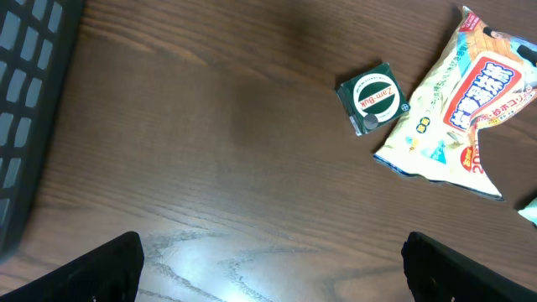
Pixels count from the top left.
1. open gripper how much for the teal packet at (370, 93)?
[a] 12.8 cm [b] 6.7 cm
[b]
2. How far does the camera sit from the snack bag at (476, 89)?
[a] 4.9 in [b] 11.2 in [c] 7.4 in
[b]
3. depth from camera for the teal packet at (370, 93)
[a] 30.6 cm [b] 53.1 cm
[a]
